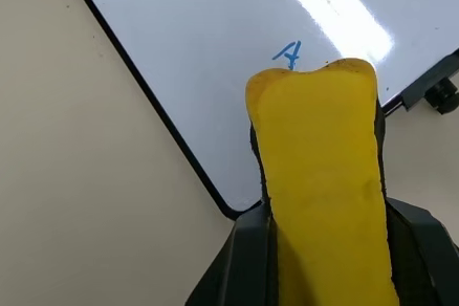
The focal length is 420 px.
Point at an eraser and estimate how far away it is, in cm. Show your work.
Position in the image: (326, 222)
Endpoints: (273, 220), (384, 205)
Size in pixels = √((384 − 273)² + (220 − 205)²) = 112 px
True size ≈ 2.3 cm
Distance = focal length × true size ÷ size in pixels = 420 × 2.3 ÷ 112 = 8.6 cm
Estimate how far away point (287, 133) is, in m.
0.090
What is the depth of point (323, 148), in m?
0.088
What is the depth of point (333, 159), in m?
0.087
